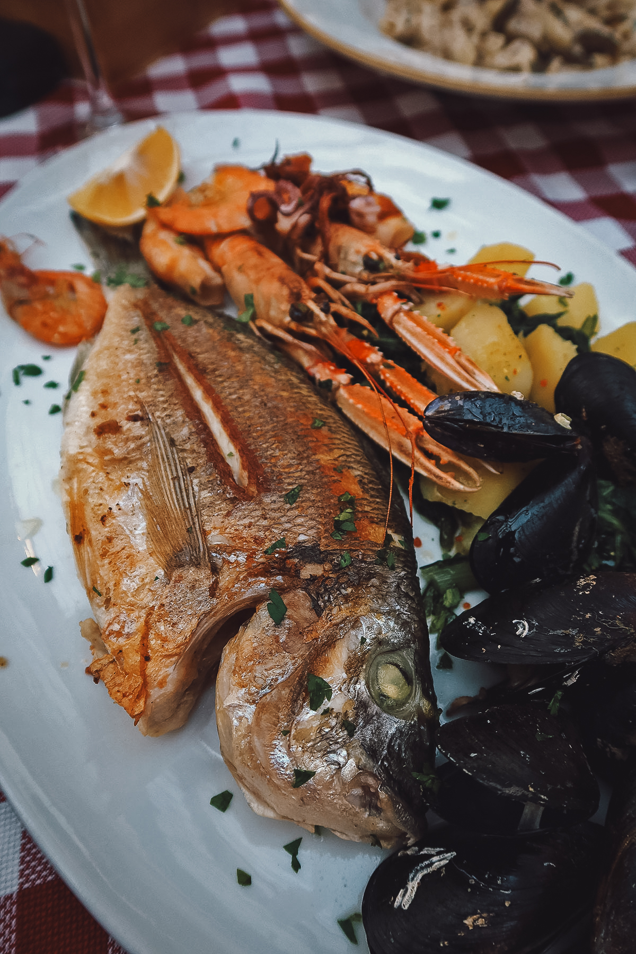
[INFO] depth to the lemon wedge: 39 cm
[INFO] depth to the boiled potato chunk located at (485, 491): 27 cm
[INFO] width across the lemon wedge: 3 cm
